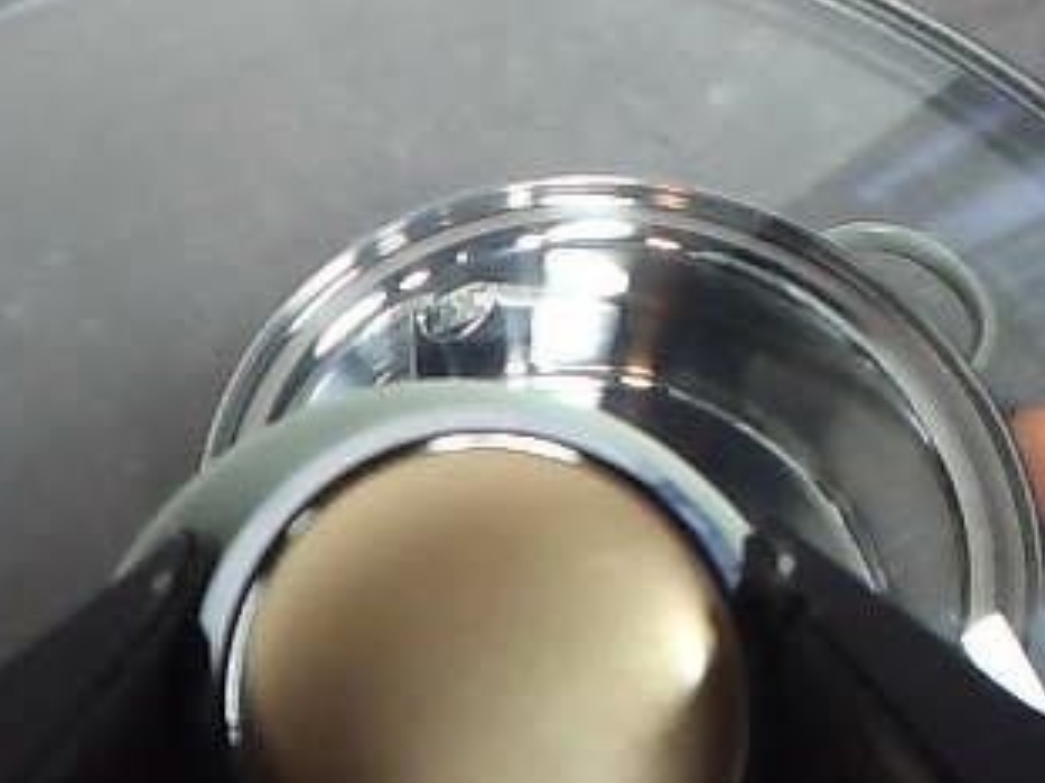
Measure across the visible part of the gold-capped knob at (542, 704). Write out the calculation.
Real span ≈ 3.5 cm
Edge pixels: (243, 704), (744, 704)
Span in the image = 744 - 243 = 501 px
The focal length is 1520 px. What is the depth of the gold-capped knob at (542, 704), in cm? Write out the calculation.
Depth = focal length * real span / span in the image = 1520 * 3.5 / 501 = 10.6 cm
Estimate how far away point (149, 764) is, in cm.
10.5
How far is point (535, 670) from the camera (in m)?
0.104
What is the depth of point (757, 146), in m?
0.680
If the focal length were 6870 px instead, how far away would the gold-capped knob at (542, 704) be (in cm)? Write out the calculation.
Depth = focal length * real span / span in the image = 6870 * 3.5 / 501 = 48.0 cm
